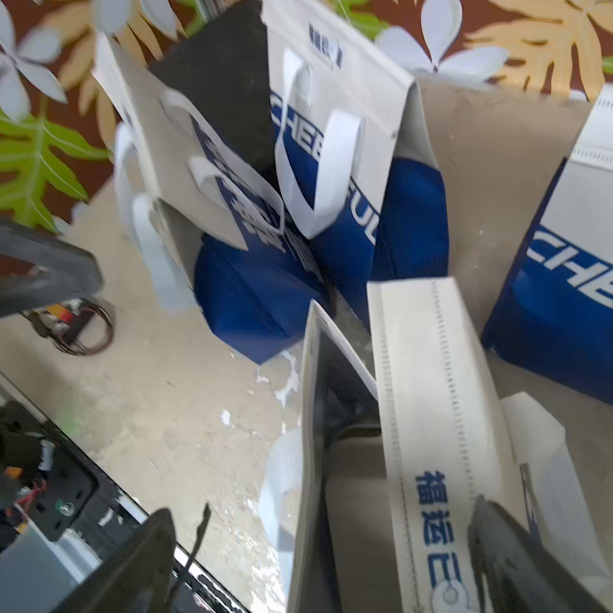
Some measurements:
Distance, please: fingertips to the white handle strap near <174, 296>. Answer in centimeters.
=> 26.5 centimetres
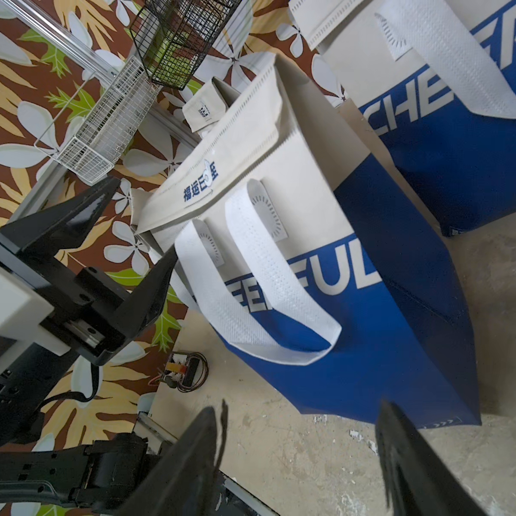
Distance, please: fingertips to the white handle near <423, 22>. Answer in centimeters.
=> 21.4 centimetres
